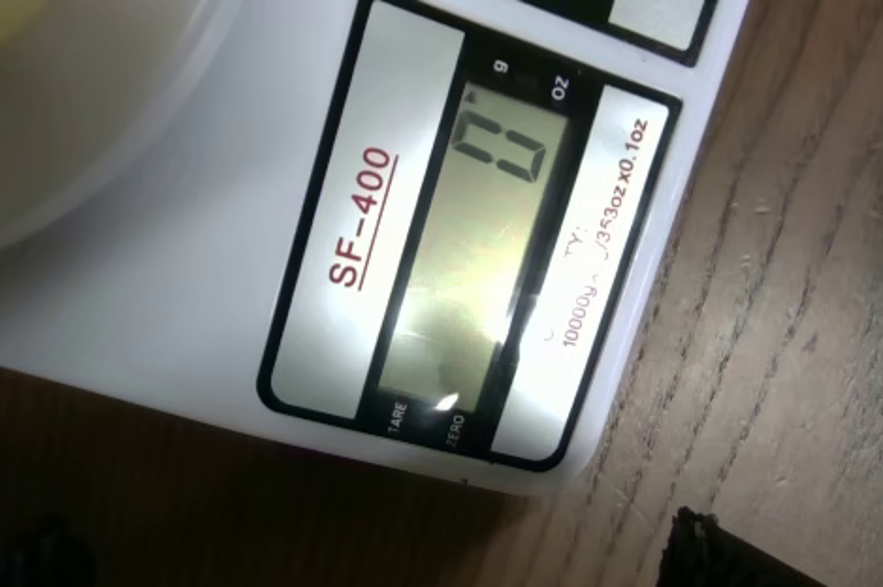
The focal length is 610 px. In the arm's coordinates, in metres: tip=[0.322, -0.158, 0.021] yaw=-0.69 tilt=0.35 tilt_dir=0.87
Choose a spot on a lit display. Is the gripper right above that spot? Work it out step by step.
Lit display: at (499, 283)
Going straight down, the gripper lands at: (378, 487)
Gap right in the picture ≈ 0.020 m
Gap up in the picture ≈ 0.042 m
Picture right, in the arm's axes = (cos(yaw), sin(yaw)) = (cos(-0.69), sin(-0.69)) = (0.771, -0.637)
Picture up, in the arm's axes = (-sin(yaw), cos(yaw)) = (0.637, 0.771)
Move = gap right × picture right + gap up × picture up = 0.020 × (0.771, -0.637) + 0.042 × (0.637, 0.771) = (0.042, 0.020) m
Goal = tip + move = (0.322, -0.158) + (0.042, 0.020) = (0.364, -0.138) m
Distance to move = √(0.042² + 0.020²) = 0.047 m
Lined up (within 0.02 m)? 0.047 ≥ 0.02, so no
